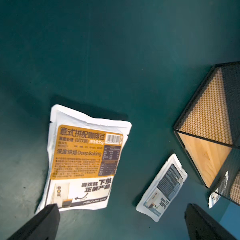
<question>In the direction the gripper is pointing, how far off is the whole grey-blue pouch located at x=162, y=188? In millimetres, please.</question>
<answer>125</answer>
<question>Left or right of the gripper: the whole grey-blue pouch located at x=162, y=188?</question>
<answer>right</answer>
